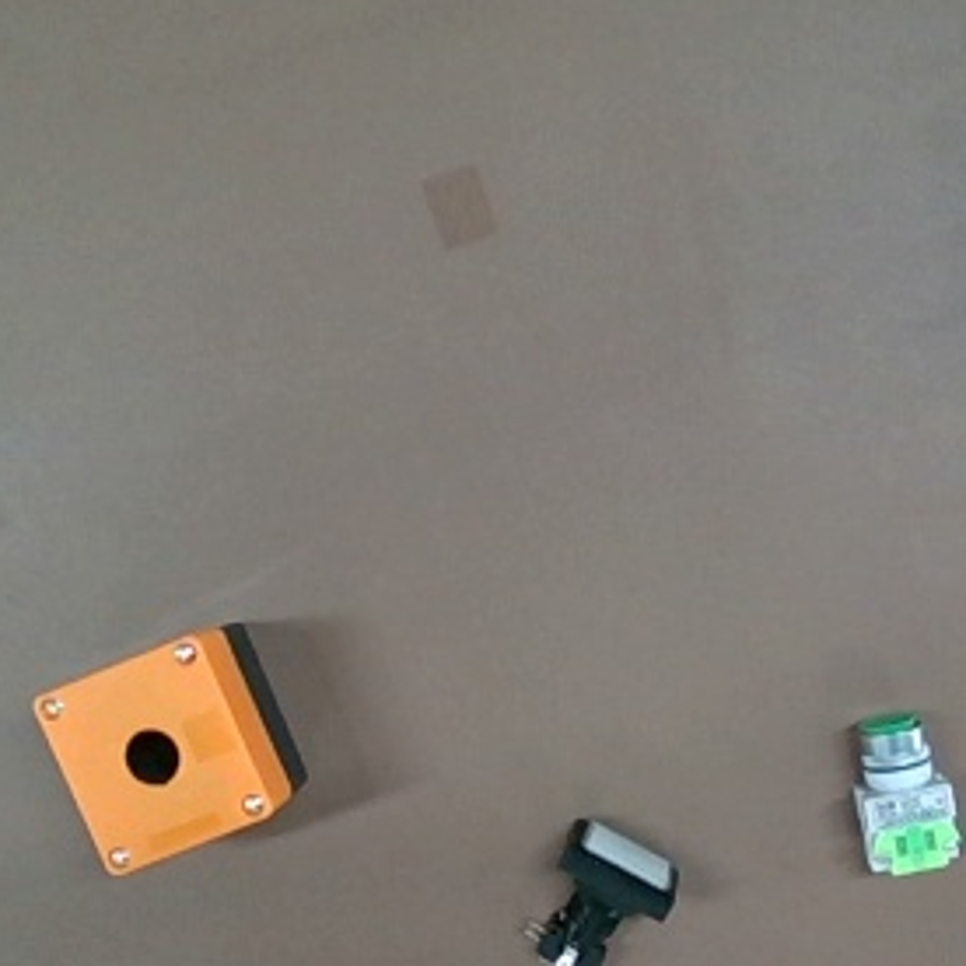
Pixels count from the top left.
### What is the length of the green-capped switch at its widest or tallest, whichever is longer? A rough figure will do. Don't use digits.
Sixty-six millimetres.

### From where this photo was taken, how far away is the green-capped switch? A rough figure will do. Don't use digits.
Five hundred sixty-two millimetres.

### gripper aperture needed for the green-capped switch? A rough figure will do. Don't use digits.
Thirty-nine millimetres.

